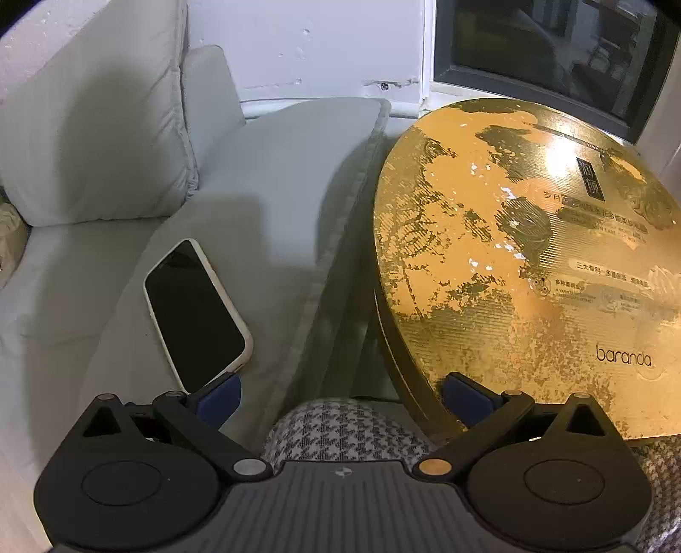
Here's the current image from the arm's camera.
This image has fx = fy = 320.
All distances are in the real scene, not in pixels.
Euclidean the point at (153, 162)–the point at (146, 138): 39 millimetres.
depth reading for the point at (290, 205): 316 millimetres.
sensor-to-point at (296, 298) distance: 275 millimetres.
